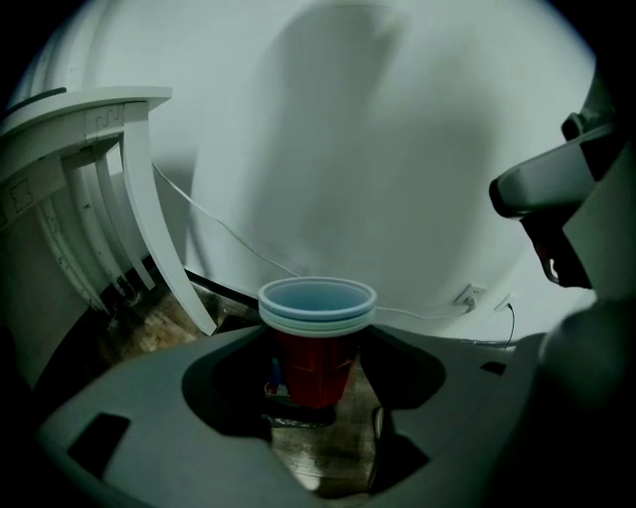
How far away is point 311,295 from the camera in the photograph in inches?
4.05

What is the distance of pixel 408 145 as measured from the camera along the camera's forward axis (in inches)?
8.67

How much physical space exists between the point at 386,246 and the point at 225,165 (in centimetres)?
45.6

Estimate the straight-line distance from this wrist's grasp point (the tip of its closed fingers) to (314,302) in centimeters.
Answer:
2.4

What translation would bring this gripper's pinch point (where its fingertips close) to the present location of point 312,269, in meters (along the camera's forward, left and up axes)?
(0.333, 0.026, 0.013)

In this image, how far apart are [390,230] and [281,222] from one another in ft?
0.877

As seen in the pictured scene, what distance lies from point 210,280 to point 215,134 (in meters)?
0.601

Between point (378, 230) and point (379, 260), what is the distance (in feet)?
0.282

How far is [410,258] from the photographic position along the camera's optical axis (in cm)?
35.4

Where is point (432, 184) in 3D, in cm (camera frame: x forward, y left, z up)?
(24.7, -23.3, 14.7)

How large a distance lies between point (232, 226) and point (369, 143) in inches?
16.44

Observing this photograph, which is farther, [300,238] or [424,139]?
[300,238]

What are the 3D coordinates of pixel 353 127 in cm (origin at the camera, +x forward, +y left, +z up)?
(22.7, -6.5, 24.1)

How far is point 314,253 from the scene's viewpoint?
41.0 cm

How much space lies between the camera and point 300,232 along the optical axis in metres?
0.382

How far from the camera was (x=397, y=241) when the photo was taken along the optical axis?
1.113 feet

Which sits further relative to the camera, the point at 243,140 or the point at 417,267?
the point at 417,267

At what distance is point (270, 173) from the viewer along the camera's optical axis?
1.010 feet

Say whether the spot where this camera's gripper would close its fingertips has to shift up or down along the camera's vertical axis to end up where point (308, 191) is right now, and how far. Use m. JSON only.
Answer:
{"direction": "up", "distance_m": 0.196}

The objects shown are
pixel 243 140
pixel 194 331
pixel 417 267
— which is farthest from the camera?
pixel 194 331

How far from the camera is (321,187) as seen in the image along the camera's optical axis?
30.7cm

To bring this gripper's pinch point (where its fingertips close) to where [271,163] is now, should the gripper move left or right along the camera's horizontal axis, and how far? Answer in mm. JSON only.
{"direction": "left", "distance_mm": 112}

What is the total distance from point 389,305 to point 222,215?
0.601 metres

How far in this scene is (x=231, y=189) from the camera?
0.345 meters

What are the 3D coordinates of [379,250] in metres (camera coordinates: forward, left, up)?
(0.364, -0.153, 0.013)

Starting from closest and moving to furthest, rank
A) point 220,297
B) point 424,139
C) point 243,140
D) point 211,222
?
point 424,139, point 243,140, point 211,222, point 220,297

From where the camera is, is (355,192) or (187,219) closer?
(355,192)
